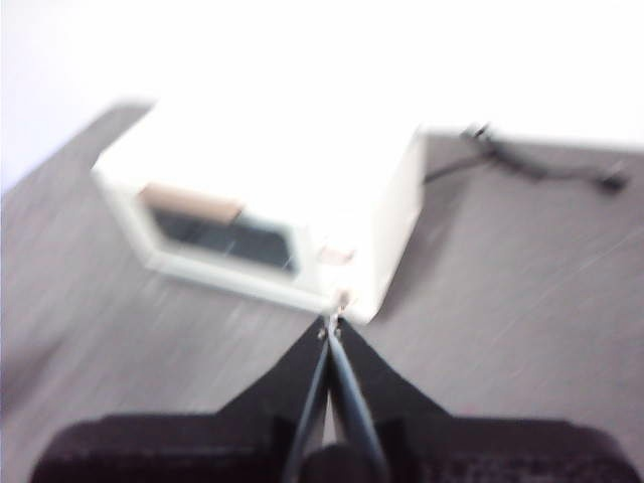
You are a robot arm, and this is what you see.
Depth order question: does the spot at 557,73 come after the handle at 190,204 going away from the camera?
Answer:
Yes
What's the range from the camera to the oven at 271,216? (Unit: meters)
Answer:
The camera is 0.49 meters from the oven at 271,216.
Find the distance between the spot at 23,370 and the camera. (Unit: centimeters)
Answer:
Close to 59 centimeters.
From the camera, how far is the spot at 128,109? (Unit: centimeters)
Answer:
Maybe 107 centimeters.
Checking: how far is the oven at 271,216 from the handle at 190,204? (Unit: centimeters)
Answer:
Approximately 9 centimeters.
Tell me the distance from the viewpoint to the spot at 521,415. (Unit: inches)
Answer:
Roughly 19 inches from the viewpoint.
